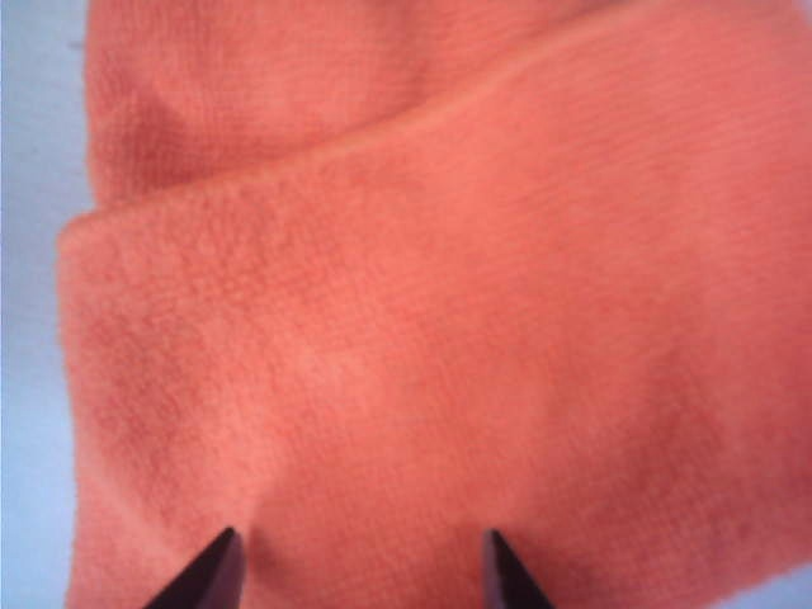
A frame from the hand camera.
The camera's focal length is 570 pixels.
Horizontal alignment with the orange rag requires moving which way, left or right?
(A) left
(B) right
(B) right
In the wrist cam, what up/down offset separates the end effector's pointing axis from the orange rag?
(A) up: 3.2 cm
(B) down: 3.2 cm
(A) up: 3.2 cm
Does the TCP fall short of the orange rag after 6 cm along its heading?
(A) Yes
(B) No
(B) No
